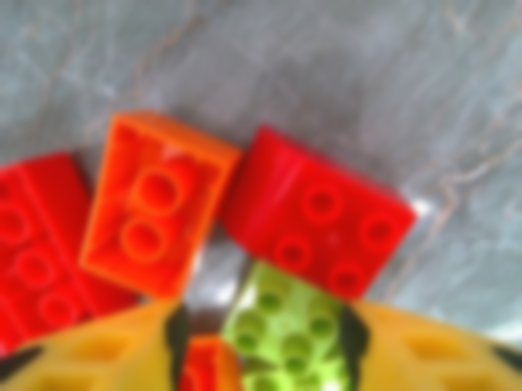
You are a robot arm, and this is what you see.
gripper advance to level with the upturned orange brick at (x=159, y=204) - 0.9 centimetres
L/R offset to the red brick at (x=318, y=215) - right 1.3 centimetres
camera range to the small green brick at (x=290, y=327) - 9.7 centimetres
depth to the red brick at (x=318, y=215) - 8.0 centimetres
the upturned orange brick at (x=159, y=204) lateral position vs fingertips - left 2.9 centimetres
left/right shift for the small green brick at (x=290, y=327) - right 0.7 centimetres
